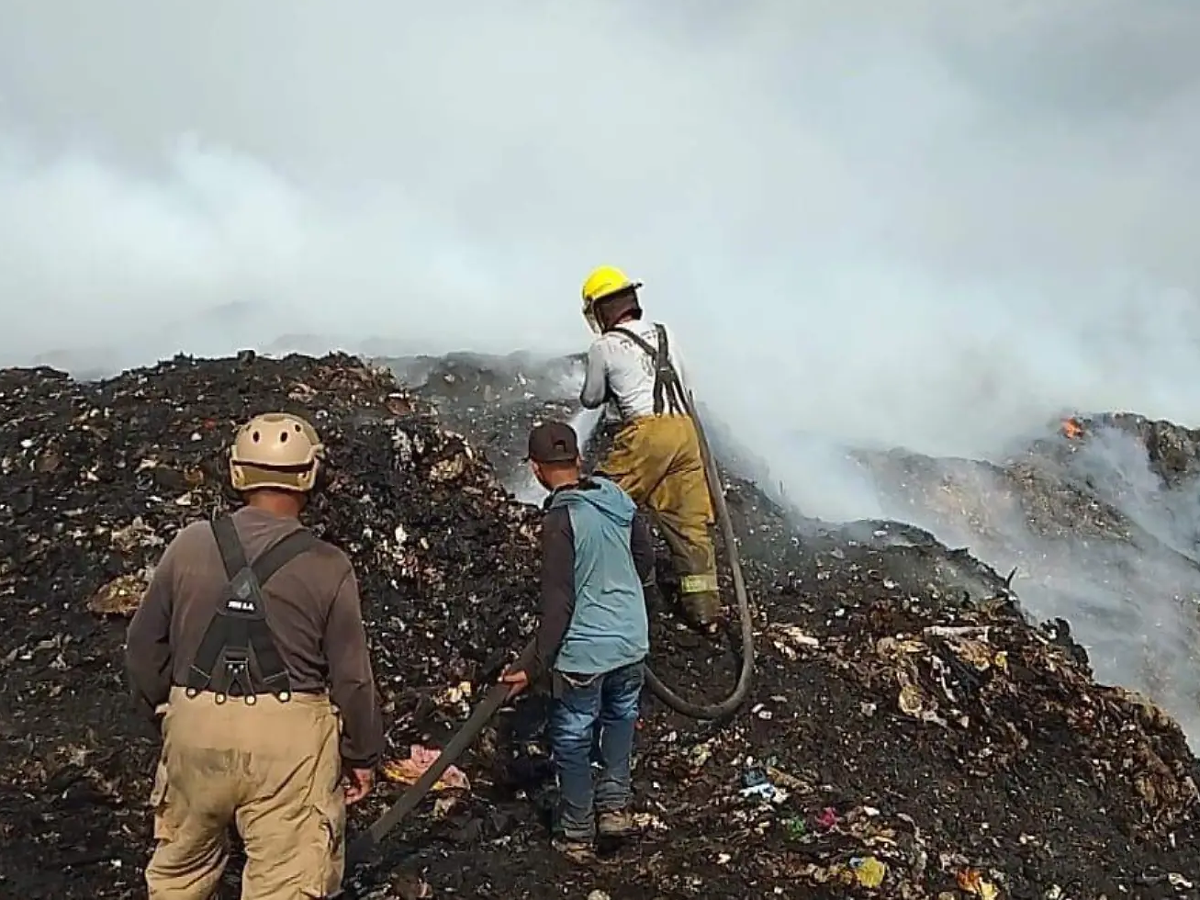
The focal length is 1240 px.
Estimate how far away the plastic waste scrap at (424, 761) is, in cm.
516.0
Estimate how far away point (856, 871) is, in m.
4.68
